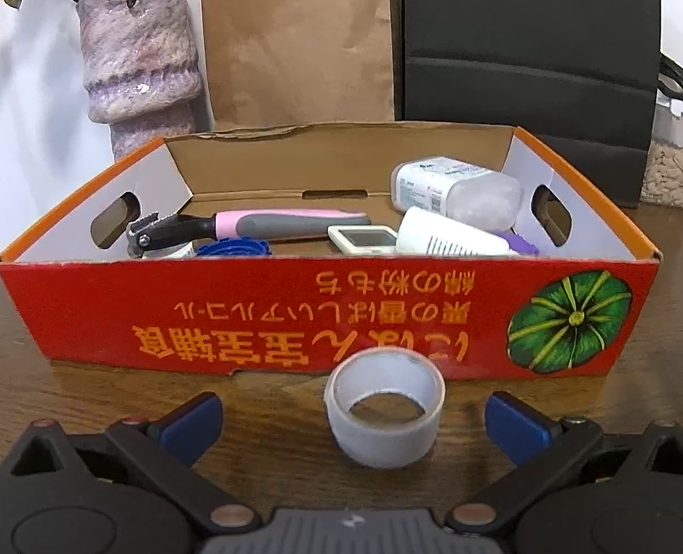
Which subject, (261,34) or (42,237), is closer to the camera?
(42,237)

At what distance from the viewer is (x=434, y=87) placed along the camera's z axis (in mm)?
328

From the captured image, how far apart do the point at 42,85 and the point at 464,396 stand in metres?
0.679

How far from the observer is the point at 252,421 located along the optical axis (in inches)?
6.72

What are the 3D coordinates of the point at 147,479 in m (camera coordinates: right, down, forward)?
(-0.039, 0.039, 0.068)

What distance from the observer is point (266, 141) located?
35.0 centimetres

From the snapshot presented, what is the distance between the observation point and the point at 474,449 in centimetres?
15.1

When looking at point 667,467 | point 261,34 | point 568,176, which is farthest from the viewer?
point 261,34

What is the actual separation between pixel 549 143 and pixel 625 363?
23.4cm

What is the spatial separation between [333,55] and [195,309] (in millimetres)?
302

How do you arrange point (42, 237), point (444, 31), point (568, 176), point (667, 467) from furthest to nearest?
point (444, 31), point (568, 176), point (42, 237), point (667, 467)

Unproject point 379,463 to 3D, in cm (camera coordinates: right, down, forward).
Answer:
(1.4, 7.1, 14.6)

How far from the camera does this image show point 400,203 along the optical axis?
0.319m

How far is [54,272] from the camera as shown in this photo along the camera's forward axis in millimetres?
159

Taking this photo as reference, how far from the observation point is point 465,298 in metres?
0.152

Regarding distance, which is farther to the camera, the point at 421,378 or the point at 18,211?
the point at 18,211

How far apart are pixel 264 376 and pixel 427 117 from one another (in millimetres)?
267

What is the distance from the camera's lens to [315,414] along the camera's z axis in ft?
0.568

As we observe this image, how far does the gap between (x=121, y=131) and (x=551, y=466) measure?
0.460m

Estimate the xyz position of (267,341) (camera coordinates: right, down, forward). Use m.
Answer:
(-0.032, 0.027, 0.173)

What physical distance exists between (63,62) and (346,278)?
0.586 m

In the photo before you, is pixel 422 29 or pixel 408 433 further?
pixel 422 29

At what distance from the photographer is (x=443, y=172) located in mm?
292
